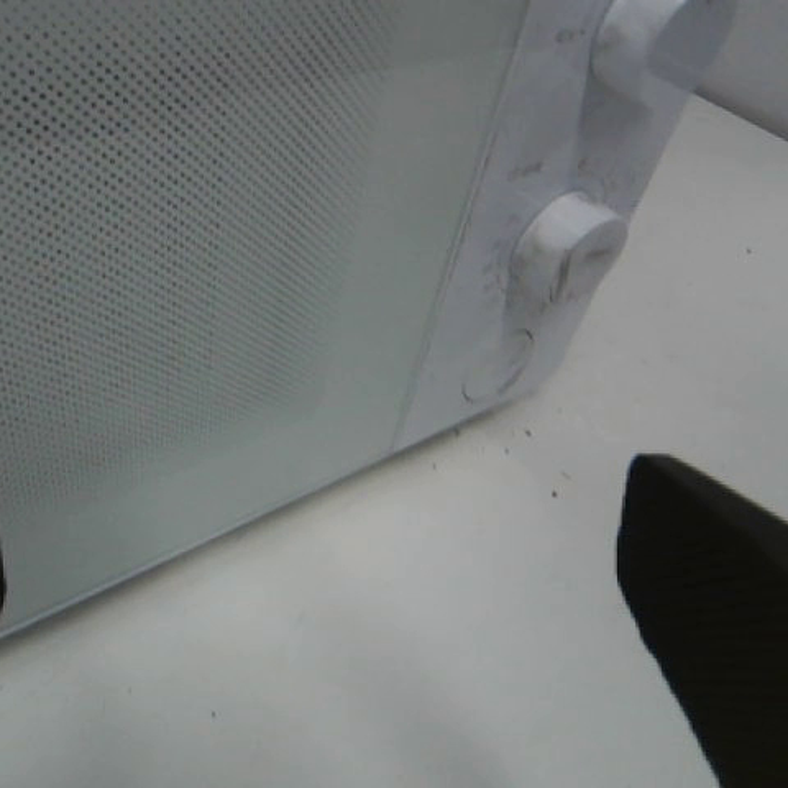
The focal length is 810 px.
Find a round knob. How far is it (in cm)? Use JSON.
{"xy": [572, 245], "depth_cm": 25.8}
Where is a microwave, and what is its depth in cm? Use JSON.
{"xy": [148, 266], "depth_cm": 18.7}
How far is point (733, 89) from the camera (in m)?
0.64
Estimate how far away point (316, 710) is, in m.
0.25
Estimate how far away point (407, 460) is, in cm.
33.5
